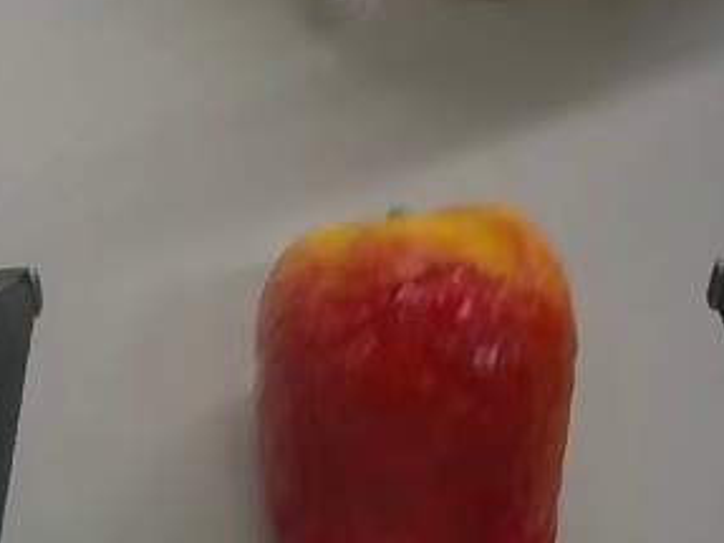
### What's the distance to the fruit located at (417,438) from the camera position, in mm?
129 millimetres

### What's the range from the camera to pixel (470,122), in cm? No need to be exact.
21 centimetres

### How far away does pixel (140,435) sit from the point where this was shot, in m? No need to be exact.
0.15 metres

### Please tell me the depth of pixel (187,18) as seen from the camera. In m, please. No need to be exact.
0.22 metres

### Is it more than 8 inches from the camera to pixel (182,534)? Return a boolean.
false

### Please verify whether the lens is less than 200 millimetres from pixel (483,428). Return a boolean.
true

